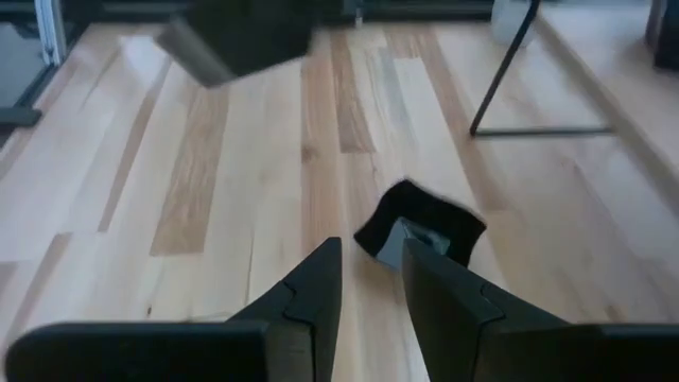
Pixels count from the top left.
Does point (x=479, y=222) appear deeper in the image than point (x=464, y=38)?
No.
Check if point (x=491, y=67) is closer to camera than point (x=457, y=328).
No.
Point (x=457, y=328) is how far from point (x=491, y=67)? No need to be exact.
51cm.
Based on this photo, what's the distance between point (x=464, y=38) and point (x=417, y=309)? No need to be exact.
55cm.
